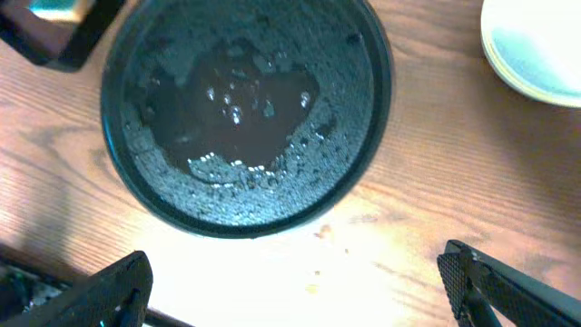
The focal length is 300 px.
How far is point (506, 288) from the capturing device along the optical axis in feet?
0.212

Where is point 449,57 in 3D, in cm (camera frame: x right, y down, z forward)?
(18.8, -12.2, 34.0)

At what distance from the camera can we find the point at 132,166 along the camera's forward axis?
0.380 metres

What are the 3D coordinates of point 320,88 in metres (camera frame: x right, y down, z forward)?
(0.040, -0.089, 0.355)

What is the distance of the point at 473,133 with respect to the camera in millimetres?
330

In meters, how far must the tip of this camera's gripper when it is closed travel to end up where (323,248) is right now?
0.261

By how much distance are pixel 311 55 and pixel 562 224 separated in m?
0.331

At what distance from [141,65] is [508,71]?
0.440m

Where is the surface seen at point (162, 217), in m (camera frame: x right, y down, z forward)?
(-0.154, 0.068, 0.362)

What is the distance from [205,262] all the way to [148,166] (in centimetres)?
14.3

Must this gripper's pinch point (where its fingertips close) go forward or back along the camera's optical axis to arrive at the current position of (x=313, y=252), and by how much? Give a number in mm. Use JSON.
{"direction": "forward", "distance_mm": 250}

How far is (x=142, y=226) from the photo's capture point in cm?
37.8

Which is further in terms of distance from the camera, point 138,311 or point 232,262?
point 232,262

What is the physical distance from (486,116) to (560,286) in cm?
19.2

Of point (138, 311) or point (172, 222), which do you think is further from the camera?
point (172, 222)

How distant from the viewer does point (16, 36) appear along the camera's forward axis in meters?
0.421

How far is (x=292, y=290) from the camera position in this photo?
345 mm

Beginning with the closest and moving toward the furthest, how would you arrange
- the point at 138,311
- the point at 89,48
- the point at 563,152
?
the point at 138,311 < the point at 563,152 < the point at 89,48

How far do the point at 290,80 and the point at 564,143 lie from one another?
310 millimetres

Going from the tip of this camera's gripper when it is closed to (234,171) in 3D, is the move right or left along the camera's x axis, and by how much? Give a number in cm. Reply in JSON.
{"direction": "left", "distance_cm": 6.5}

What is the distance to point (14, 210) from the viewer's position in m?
0.408

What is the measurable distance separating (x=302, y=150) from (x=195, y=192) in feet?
0.470

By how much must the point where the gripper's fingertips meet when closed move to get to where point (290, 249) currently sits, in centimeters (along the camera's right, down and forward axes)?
(0.3, 6.8, 25.4)

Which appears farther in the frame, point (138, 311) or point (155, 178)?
point (155, 178)

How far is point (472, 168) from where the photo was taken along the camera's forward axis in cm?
32.7

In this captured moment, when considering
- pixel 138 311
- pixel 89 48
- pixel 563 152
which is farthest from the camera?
pixel 89 48

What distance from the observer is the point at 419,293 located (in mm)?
324
